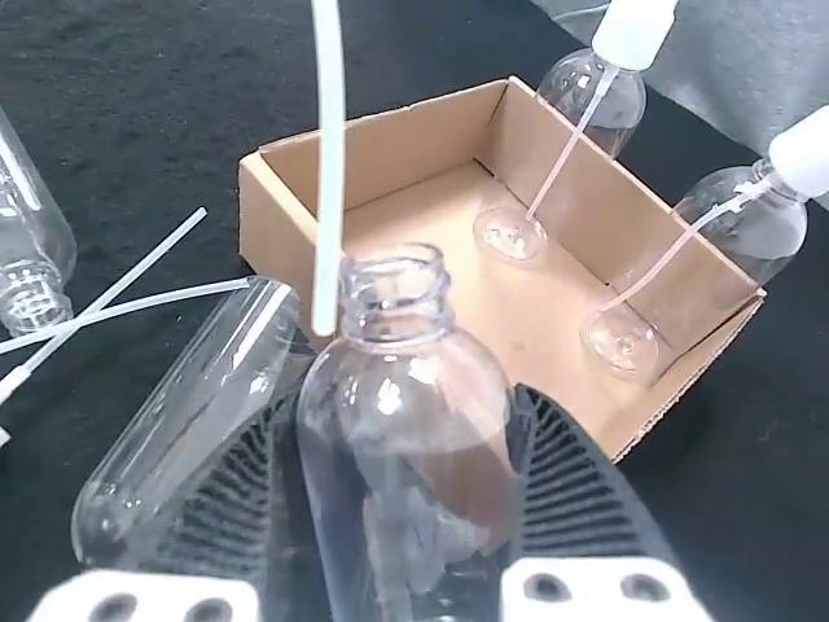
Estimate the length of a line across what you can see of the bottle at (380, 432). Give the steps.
True size ≈ 3.8 cm
Edges: (298, 432), (507, 432)
Size in the image = 507 − 298 = 209 px
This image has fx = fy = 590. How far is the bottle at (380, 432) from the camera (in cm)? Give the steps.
Depth = focal length × true size ÷ size in the image = 590 × 3.8 ÷ 209 = 10.7 cm
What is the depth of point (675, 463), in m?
0.236
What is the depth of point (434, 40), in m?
0.360
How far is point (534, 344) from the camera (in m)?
0.255
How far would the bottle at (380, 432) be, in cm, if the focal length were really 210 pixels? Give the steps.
Depth = focal length × true size ÷ size in the image = 210 × 3.8 ÷ 209 = 3.8 cm
